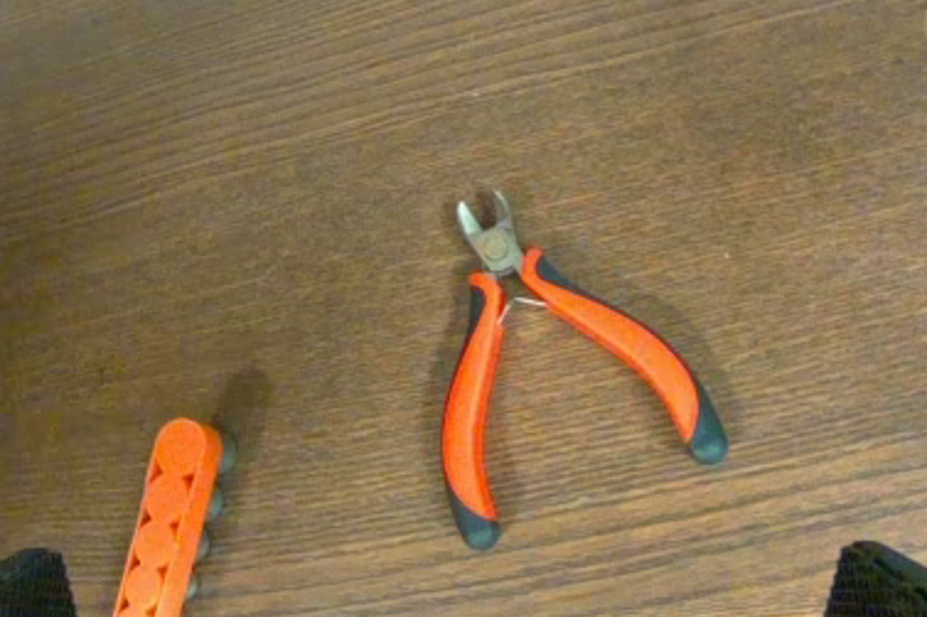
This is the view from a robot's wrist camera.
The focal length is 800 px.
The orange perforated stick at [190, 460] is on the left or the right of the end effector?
left
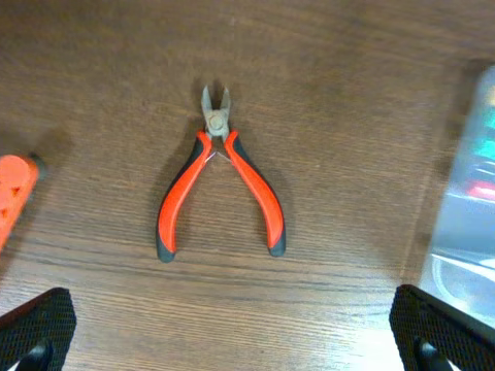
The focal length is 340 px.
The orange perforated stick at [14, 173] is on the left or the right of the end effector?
left
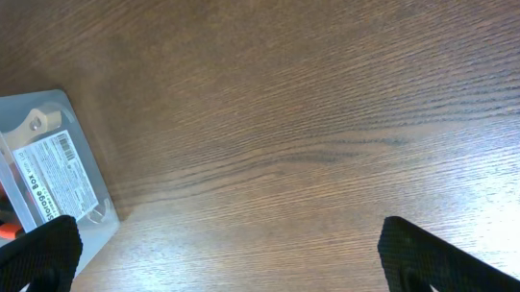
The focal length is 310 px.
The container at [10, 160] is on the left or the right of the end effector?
left
